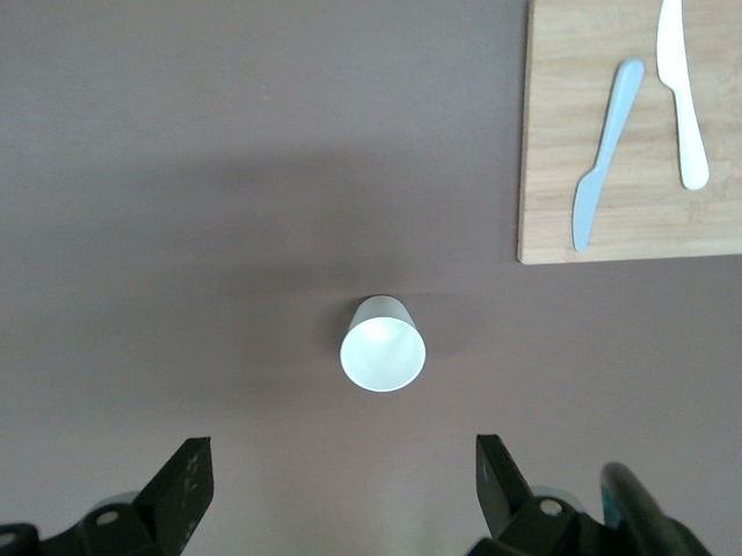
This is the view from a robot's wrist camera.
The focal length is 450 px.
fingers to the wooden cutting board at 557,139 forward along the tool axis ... 26.7 cm
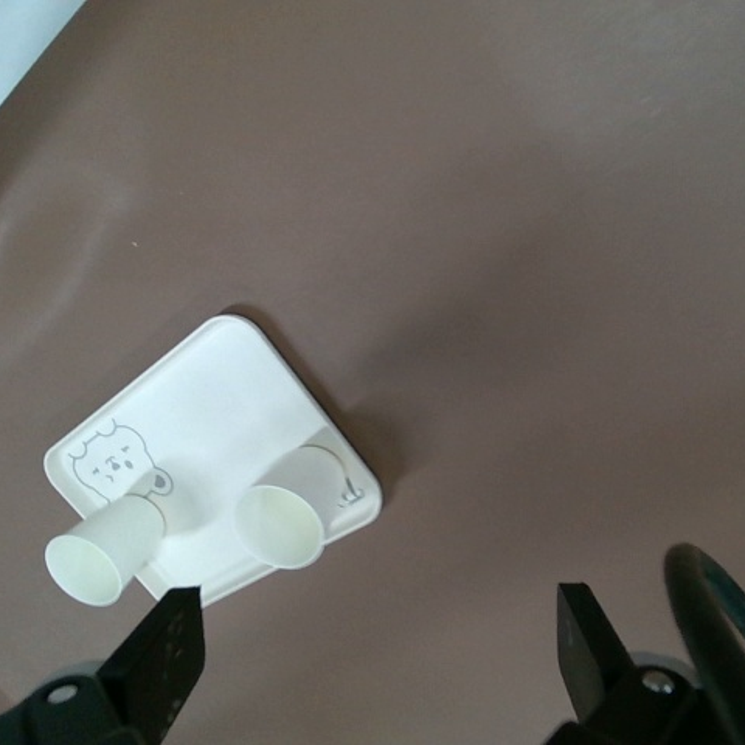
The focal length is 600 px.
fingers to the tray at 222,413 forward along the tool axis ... 36.7 cm
